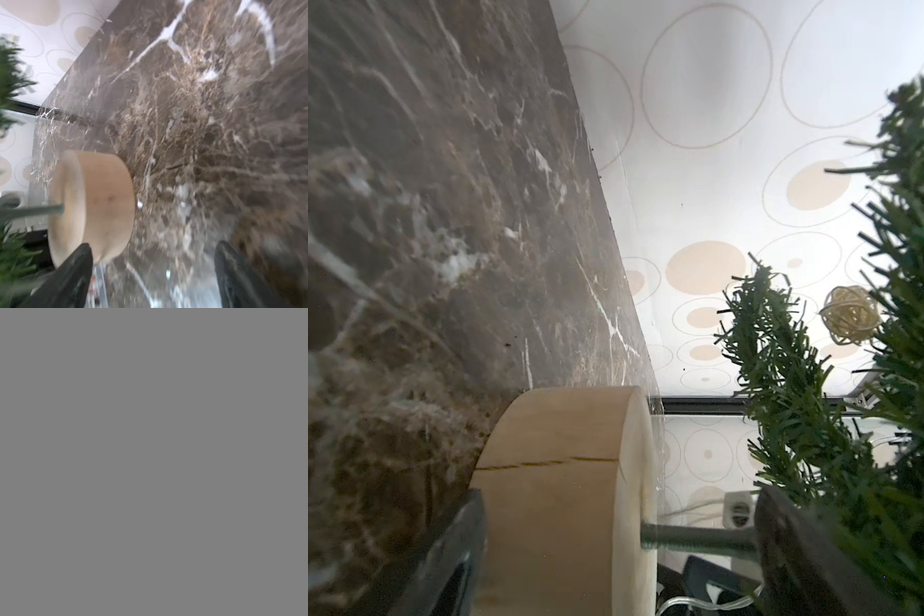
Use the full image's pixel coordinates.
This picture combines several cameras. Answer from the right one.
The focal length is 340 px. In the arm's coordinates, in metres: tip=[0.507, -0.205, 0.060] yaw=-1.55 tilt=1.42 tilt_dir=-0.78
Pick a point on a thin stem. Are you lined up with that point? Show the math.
Thin stem: at (694, 535)
Spot straight below the gripper: (540, 499)
Error right in the image ≈ 0.055 m
Error up in the image ≈ -0.021 m
Image right, in the arm's axes = (cos(yaw), sin(yaw)) = (cos(-1.55), sin(-1.55)) = (0.021, -1.000)
Image up, in the arm's axes = (-sin(yaw), cos(yaw)) = (1.000, 0.021)
Move = error right × image right + error up × image up = 0.055 × (0.021, -1.000) + (-0.021) × (1.000, 0.021) = (-0.020, -0.055) m
Target = tip + move = (0.507, -0.205) + (-0.020, -0.055) = (0.487, -0.260) m
Length of the move = √((-0.020)² + (-0.055)²) = 0.059 m
Lined up (within 0.02 m)? 0.059 ≥ 0.02, so no
